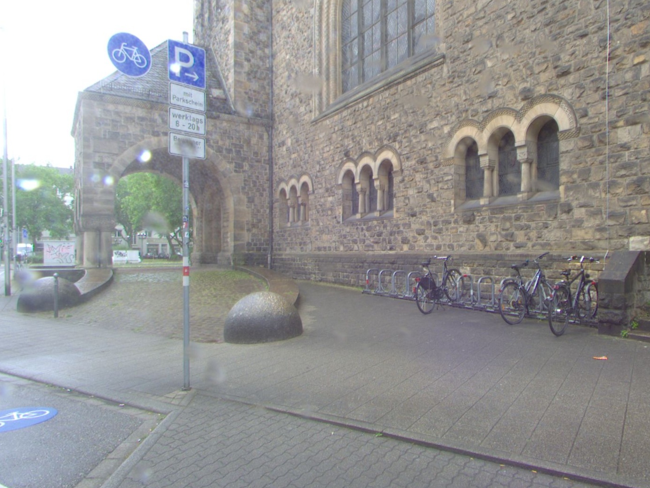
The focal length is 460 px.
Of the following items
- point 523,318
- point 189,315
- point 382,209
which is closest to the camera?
point 523,318

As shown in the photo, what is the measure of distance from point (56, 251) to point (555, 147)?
40040 millimetres

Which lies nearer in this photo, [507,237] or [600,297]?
[600,297]

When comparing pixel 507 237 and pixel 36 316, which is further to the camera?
pixel 36 316

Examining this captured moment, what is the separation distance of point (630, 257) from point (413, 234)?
6.26 metres

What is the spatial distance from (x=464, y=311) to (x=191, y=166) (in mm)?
16867

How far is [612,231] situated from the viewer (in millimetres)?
7510

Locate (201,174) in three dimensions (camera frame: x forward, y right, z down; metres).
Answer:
(22.84, -5.81, -3.16)

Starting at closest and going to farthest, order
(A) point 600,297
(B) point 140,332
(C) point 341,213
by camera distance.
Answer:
(A) point 600,297 < (B) point 140,332 < (C) point 341,213

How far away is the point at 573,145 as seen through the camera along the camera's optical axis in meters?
8.17

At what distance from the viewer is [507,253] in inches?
373

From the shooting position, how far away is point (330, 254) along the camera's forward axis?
636 inches

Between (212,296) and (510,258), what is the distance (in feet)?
25.3

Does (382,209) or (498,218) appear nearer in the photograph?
(498,218)

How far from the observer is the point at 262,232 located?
2071 centimetres

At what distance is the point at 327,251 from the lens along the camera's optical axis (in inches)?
651

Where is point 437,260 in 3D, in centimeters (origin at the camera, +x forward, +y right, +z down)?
(1131, 282, 40)

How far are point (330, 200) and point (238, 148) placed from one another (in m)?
5.99

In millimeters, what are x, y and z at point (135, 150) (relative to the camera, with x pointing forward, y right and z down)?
(18369, -7073, -3384)

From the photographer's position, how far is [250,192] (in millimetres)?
20439

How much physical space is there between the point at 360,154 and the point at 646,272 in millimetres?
9433

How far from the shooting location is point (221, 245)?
24313 millimetres

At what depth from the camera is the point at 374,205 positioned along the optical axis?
14.7m
